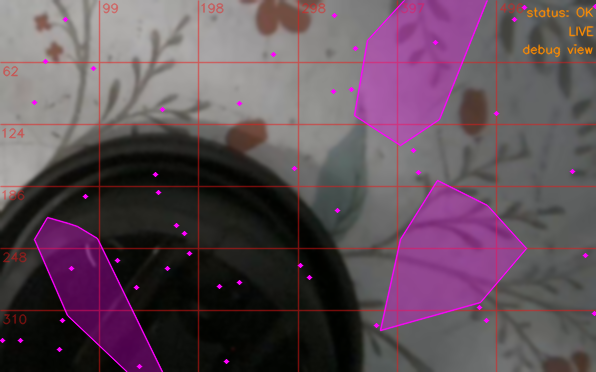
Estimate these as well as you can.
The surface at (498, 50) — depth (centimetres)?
11.8 cm.
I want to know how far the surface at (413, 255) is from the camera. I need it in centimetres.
12.0 cm.
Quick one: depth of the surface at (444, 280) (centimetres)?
12.2 cm.
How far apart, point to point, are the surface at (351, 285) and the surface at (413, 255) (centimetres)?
1.8 cm.
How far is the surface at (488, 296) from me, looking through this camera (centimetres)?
12.5 cm.
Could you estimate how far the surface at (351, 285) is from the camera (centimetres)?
11.0 cm.
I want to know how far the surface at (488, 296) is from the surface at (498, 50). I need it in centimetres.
5.2 cm.
